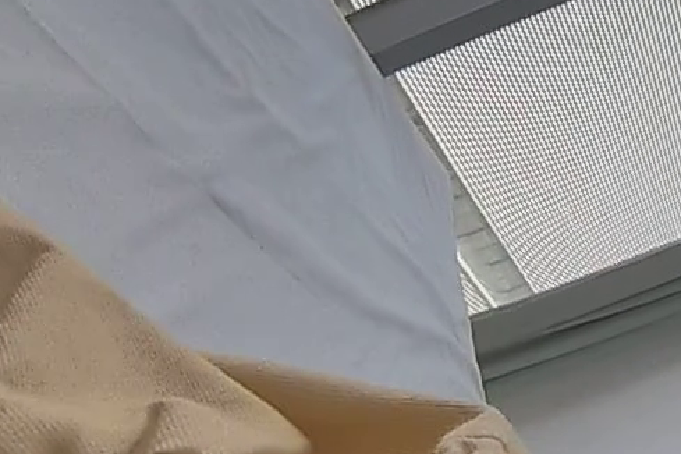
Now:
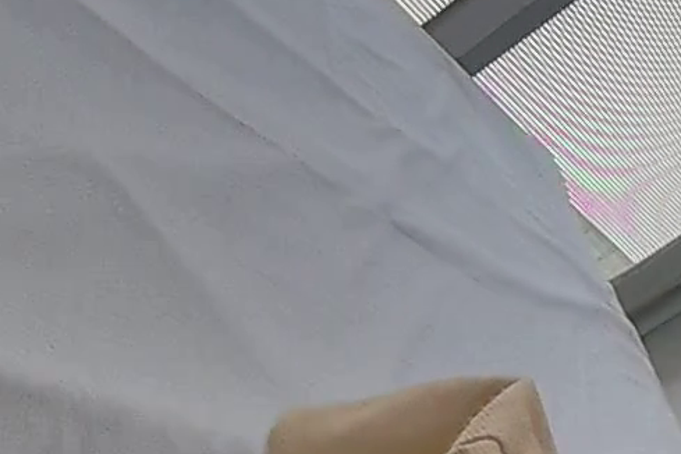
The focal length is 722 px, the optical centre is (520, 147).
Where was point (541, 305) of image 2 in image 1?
[367, 318]
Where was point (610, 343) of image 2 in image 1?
[440, 372]
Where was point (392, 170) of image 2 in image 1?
[236, 141]
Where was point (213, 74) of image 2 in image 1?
out of view
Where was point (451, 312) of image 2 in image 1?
[246, 300]
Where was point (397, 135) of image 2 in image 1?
[260, 109]
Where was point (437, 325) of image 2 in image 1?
[222, 308]
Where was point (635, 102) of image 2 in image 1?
[550, 141]
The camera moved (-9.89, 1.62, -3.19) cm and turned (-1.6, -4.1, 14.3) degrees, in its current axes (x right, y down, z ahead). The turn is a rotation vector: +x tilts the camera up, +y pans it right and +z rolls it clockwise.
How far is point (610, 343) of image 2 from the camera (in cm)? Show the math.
Match in image 1: (440, 372)
Lens distortion: small
Without the rotation = (440, 372) rotated by (1.6, 4.1, -14.3) degrees = (547, 356)
Shift in x = 547 - 610 = -63 px
Pixels from centre = 547 - 520 = 27 px
Depth = (focal length * move right - pixels from centre * move ahead) / shift = (722 * (-9.89) - 27 * (-3.19)) / (-63) = (-7140.58 - (-86.13)) / (-63) = -7054.45 / (-63) = 112.0 cm
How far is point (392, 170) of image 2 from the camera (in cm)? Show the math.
Match in image 1: (236, 141)
Lens distortion: too large to triangulate
Estimated depth ~ 76.5 cm
